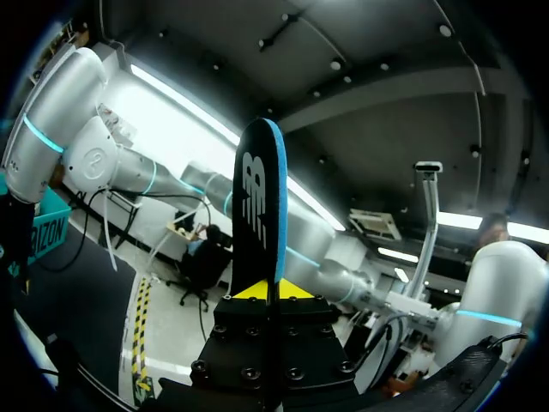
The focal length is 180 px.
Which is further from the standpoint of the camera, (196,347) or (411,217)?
(411,217)

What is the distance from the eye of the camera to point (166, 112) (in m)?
2.438

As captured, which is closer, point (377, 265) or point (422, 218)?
point (422, 218)

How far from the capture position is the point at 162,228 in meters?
2.628

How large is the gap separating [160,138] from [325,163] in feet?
10.623

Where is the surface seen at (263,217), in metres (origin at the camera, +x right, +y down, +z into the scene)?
(-0.009, 0.005, 0.131)

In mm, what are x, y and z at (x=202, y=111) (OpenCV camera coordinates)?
(-1190, -1619, 2431)

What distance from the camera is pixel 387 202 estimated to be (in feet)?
11.497

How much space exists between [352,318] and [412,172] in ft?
14.387

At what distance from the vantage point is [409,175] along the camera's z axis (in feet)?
8.060

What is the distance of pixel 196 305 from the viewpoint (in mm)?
2022

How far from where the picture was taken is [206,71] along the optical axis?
2.354 meters

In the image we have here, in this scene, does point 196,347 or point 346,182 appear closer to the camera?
point 196,347

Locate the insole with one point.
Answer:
[259, 197]

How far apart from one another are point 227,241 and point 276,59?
252.6 centimetres

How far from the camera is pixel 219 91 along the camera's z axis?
2577 millimetres

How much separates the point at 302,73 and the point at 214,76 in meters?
1.659

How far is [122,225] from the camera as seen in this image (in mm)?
2243
